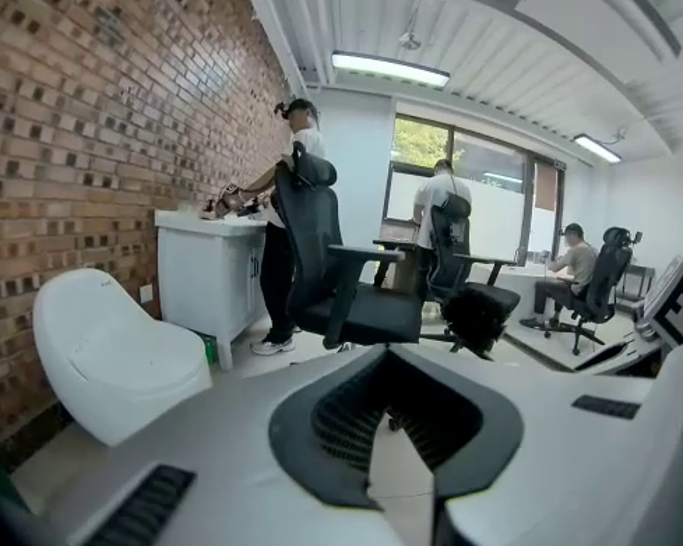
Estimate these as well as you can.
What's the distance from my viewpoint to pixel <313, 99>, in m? 2.382 m.
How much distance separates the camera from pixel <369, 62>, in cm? Around 140.5 cm.
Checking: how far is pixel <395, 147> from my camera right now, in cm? 267.4 cm or so.
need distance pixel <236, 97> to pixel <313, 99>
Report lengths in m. My estimate is 1.575 m.
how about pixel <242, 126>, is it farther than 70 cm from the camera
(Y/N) Y
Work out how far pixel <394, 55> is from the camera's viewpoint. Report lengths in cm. That's 161.8 cm.
